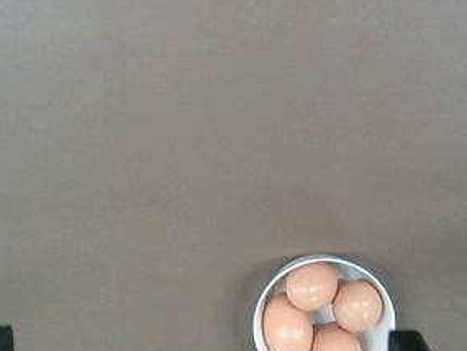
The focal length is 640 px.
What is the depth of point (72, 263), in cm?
56.7
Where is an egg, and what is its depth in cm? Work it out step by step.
Pixel: (285, 323)
Endpoints: (269, 347), (303, 312)
Size in the image = √((303 − 269)² + (347 − 312)²) = 49 px
Real size ≈ 4.1 cm
Depth = focal length × real size / size in the image = 640 × 4.1 / 49 = 53.6 cm
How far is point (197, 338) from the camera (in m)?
0.576
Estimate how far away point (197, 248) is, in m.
0.565
